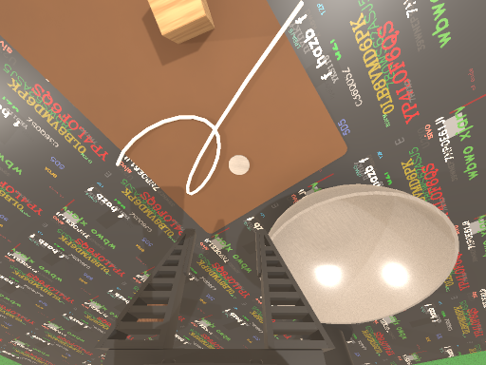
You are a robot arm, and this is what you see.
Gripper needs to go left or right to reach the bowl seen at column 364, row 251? Right, as far as I can tell.
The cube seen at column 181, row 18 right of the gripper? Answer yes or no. No.
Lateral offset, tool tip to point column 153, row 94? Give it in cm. Should be 7.9 cm to the left.
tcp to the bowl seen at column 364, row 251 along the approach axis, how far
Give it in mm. 46 mm or so.
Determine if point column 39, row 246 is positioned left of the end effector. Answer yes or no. Yes.
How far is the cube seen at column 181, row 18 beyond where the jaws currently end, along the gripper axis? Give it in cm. Around 10.7 cm to go.
